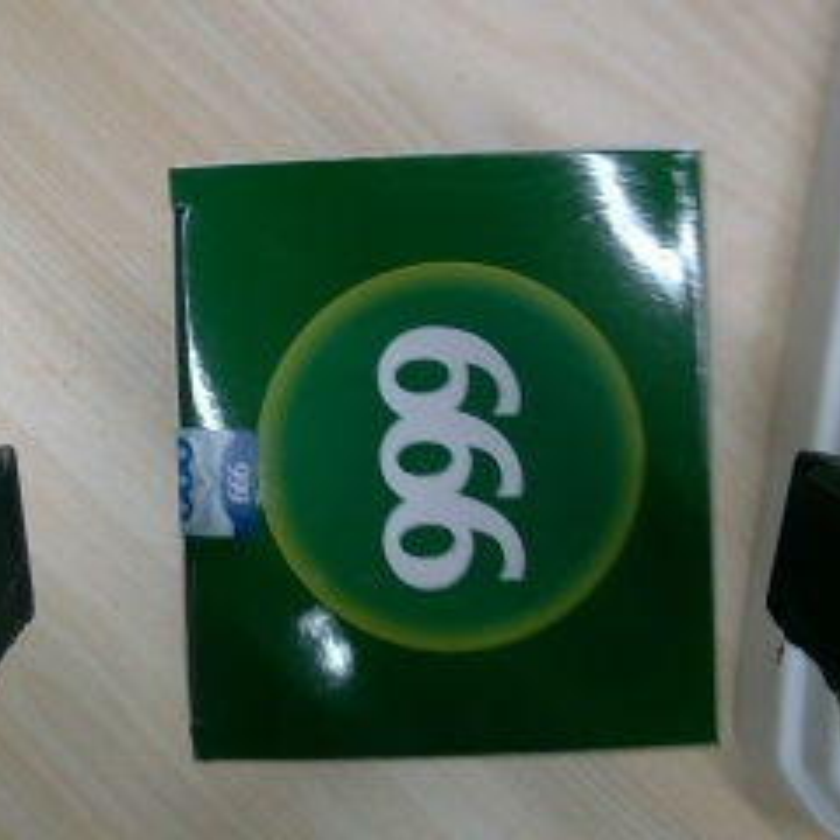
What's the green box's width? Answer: 7.3 cm
